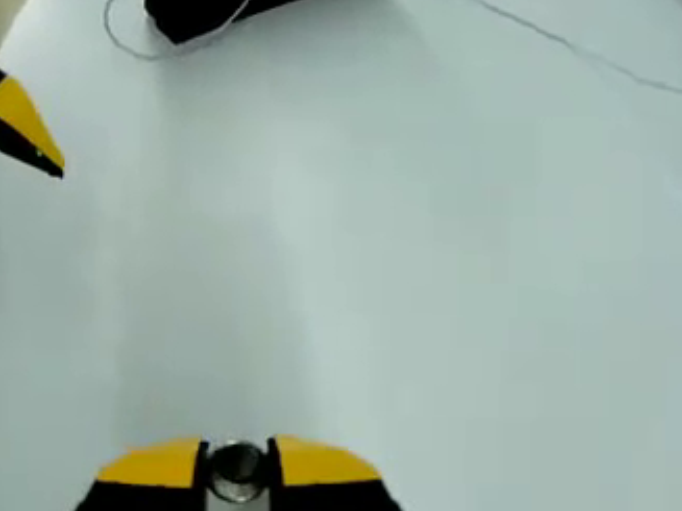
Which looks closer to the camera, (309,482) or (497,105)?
(309,482)

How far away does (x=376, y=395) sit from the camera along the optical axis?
195mm

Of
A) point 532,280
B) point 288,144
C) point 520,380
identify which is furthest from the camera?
point 288,144

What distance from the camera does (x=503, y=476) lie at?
181 mm

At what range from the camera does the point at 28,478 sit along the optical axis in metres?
0.15

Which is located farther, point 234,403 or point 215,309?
point 215,309

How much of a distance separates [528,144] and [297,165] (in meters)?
0.17

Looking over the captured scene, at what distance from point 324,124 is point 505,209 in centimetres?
12.7

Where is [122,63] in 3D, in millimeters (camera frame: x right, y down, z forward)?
(-171, -157, 298)

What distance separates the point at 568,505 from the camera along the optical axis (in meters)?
0.17

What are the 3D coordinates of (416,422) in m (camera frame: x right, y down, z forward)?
(0.037, 0.076, 0.191)

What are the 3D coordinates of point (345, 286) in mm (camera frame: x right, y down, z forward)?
(2, 16, 221)

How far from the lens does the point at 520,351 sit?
0.698 ft

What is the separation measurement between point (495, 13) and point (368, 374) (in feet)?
1.25

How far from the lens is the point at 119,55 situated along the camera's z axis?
304mm

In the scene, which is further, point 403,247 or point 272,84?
point 272,84

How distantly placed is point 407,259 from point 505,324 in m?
0.06

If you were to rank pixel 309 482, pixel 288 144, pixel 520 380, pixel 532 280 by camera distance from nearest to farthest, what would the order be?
pixel 309 482
pixel 520 380
pixel 532 280
pixel 288 144

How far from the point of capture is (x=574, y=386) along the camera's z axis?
0.674 ft

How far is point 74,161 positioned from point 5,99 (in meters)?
0.12

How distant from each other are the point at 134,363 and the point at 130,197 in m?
0.10

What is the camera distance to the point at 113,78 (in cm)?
28.7

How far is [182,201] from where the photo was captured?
23.6 centimetres
